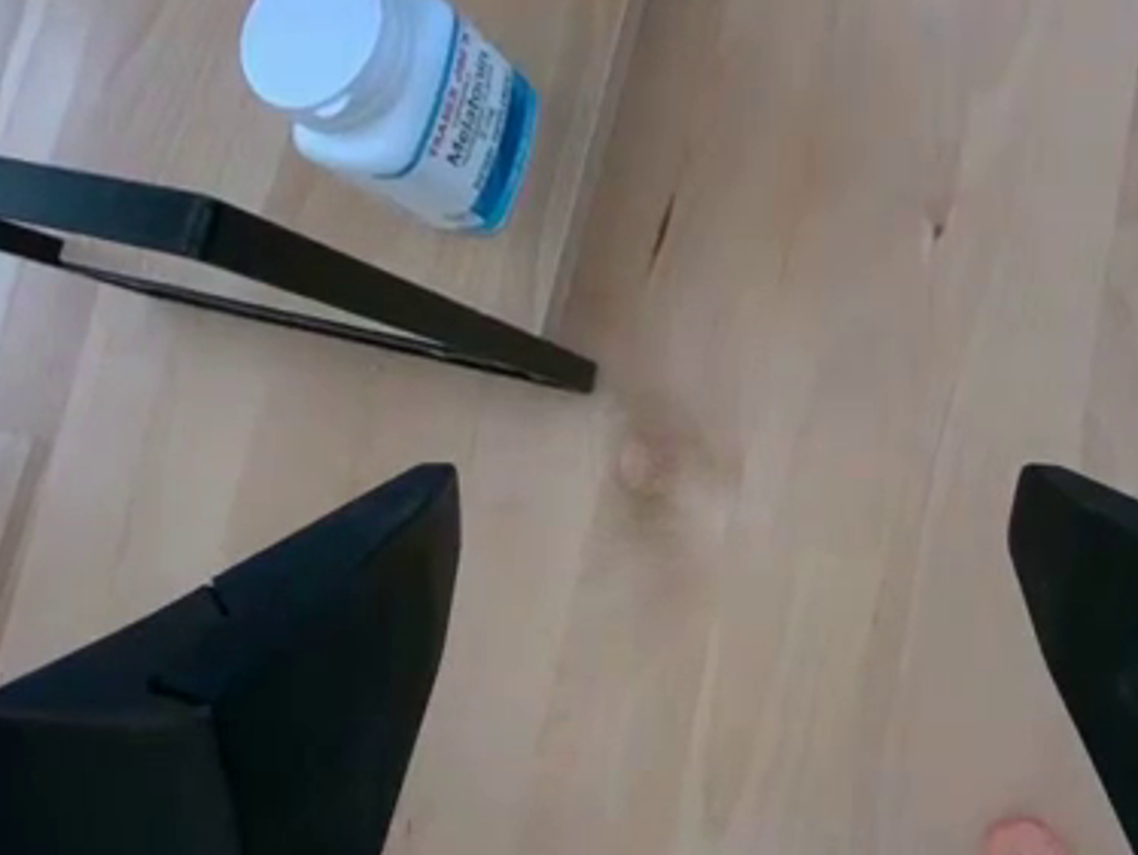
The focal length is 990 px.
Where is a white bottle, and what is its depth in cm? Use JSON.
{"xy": [400, 89], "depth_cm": 23.8}
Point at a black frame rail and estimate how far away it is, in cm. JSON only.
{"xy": [1, 205], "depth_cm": 17.9}
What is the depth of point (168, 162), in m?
0.35
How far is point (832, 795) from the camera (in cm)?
28.4
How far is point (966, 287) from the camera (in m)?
0.30
